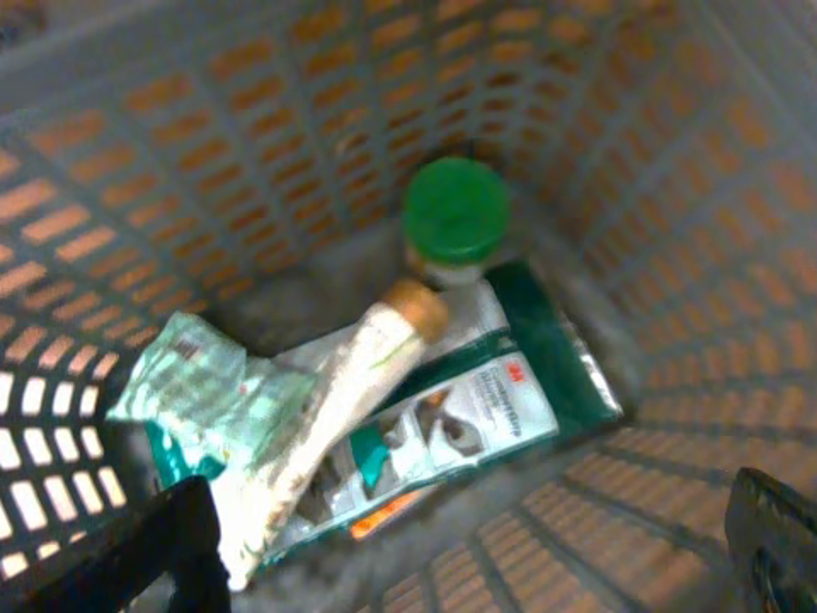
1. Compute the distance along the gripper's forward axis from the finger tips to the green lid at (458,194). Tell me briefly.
292 mm in the pointing direction.
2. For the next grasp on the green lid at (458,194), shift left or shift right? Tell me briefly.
Looks like left.
